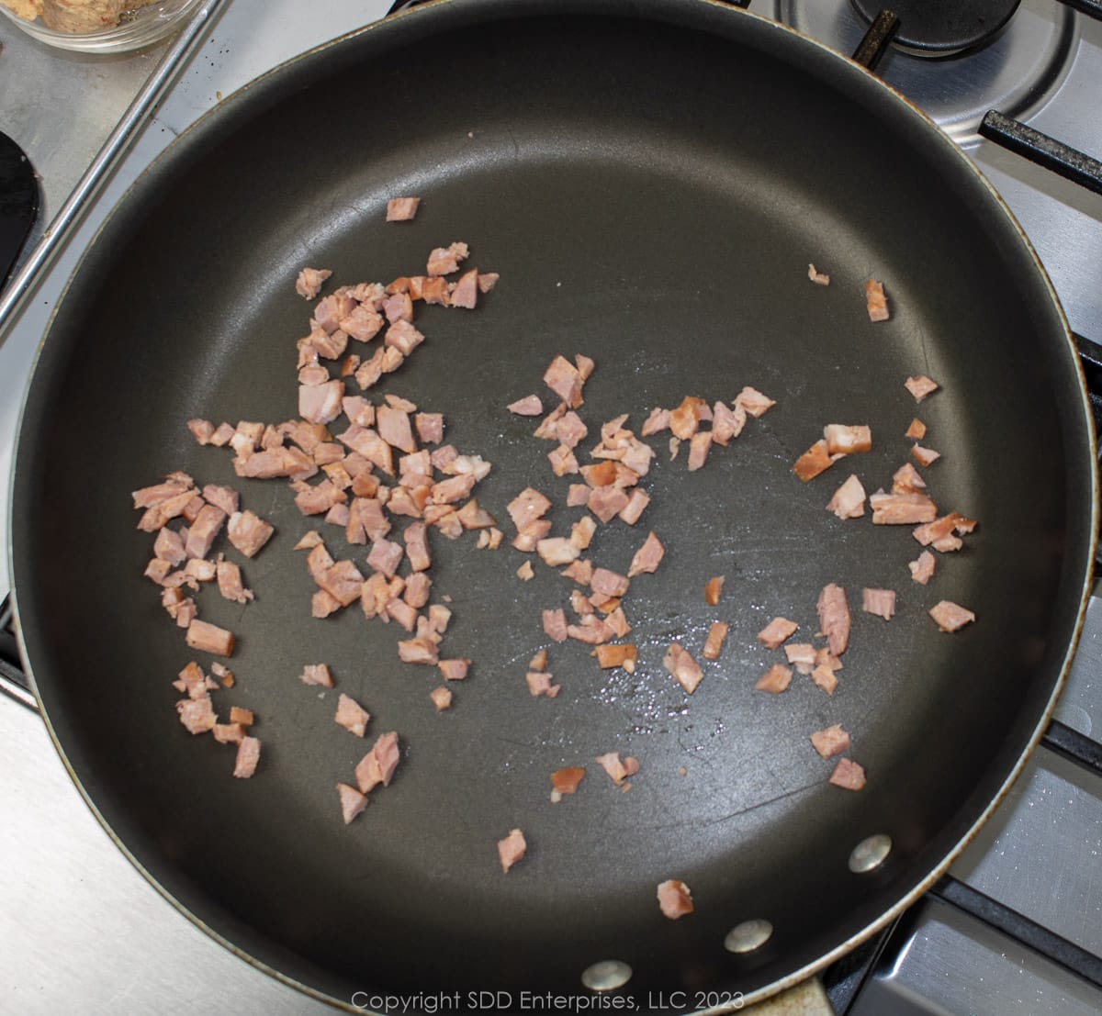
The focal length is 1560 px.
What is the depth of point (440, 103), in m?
0.490
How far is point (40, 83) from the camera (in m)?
0.499
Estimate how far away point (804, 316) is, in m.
0.476
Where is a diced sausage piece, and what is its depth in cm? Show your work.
Position in the image: (834, 617)
Edges: (830, 583), (838, 654)
Size in the image = sqrt((838 - 830)**2 + (654 - 583)**2) = 71 px
Physical size ~ 2.1 cm
Depth = focal length * physical size / size in the image = 1560 * 2.1 / 71 = 46.1 cm
